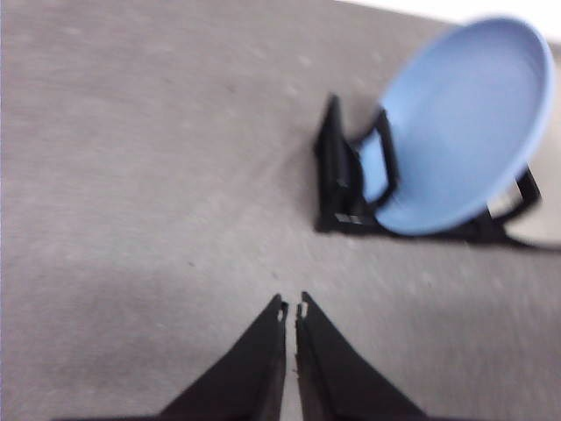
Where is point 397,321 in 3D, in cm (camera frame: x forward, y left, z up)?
(34.9, -9.2, -9.7)

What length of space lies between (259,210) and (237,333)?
123 mm

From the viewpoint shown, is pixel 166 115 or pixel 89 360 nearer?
pixel 89 360

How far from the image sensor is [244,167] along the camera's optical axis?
42.0 centimetres

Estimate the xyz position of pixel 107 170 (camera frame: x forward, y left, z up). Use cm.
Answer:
(38.8, 17.9, 3.8)

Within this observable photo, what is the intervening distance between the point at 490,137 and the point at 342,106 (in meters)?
0.221

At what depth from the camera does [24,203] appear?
1.157 ft

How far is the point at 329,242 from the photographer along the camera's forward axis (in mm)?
384

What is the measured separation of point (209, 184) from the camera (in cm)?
39.9

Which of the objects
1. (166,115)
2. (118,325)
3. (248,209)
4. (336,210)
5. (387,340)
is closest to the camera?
(118,325)

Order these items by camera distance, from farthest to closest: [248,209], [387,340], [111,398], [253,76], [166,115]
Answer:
[253,76]
[166,115]
[248,209]
[387,340]
[111,398]

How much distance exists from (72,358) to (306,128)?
32.4 centimetres

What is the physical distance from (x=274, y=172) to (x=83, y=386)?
0.252m

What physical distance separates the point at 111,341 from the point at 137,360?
0.080 ft

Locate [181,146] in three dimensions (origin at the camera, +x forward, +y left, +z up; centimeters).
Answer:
(42.2, 11.7, 6.8)

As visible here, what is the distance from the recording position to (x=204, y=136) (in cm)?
43.6

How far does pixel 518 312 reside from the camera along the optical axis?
373mm

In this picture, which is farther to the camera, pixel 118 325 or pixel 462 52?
pixel 462 52

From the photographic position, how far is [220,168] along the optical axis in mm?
413

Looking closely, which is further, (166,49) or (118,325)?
(166,49)

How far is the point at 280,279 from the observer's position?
1.157ft

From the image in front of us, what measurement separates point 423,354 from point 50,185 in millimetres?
363

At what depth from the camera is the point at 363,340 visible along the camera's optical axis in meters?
0.334
